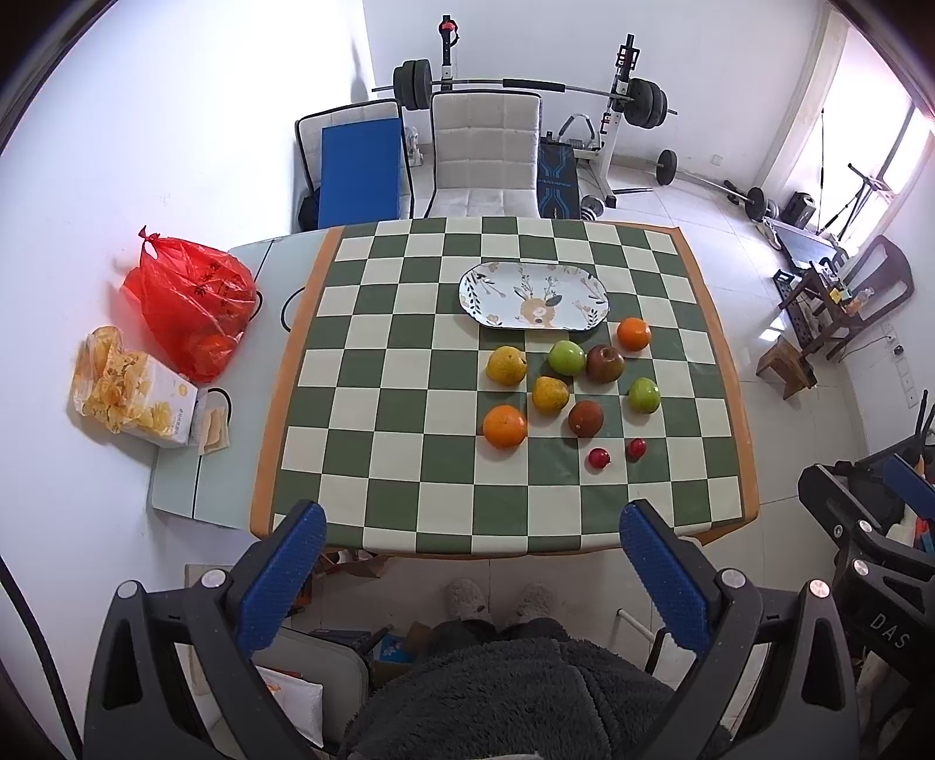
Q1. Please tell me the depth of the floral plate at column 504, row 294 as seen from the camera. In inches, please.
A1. Maybe 25.0 in.

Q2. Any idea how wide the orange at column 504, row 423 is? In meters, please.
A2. Close to 0.062 m.

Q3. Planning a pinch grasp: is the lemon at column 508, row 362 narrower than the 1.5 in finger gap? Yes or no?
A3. no

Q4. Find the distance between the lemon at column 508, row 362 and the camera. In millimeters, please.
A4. Somewhere near 525 mm.

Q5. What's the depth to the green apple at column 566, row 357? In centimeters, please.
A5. Close to 53.9 cm.

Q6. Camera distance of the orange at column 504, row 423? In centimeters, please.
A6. It's about 50.1 cm away.

